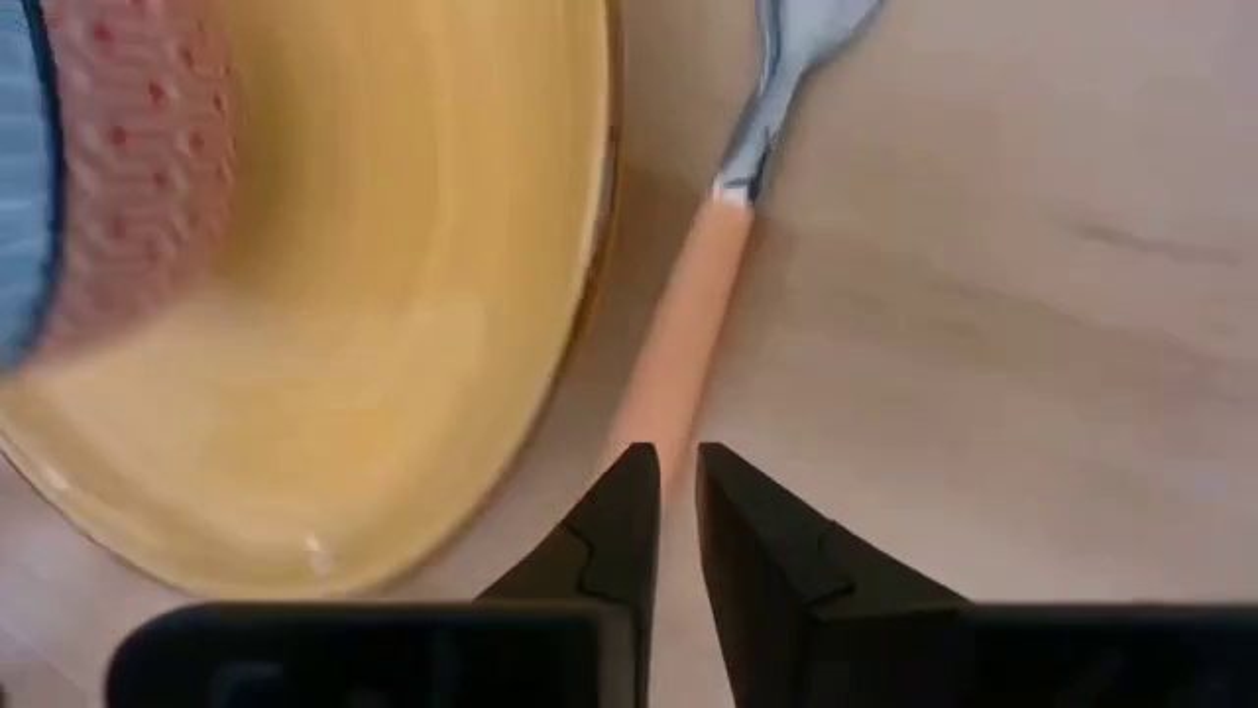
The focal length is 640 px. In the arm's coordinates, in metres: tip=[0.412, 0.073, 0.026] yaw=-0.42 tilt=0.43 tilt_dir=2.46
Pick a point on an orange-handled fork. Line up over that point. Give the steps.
Orange-handled fork: pixel (686, 323)
Going straight down, the gripper lands at: (735, 409)
Error right in the image ≈ -0.010 m
Error up in the image ≈ 0.018 m
Image right, in the arm's axes = (cos(yaw), sin(yaw)) = (cos(-0.42), sin(-0.42)) = (0.913, -0.408)
Image up, in the arm's axes = (-sin(yaw), cos(yaw)) = (0.408, 0.913)
Move = error right × image right + error up × image up = -0.010 × (0.913, -0.408) + 0.018 × (0.408, 0.913) = (-0.002, 0.021) m
New position = tip + move = (0.412, 0.073) + (-0.002, 0.021) = (0.410, 0.094) m
Length of the move = √((-0.002)² + 0.021²) = 0.021 m
Lined up before moving (within 0.02 m)? 0.021 ≥ 0.02, so no
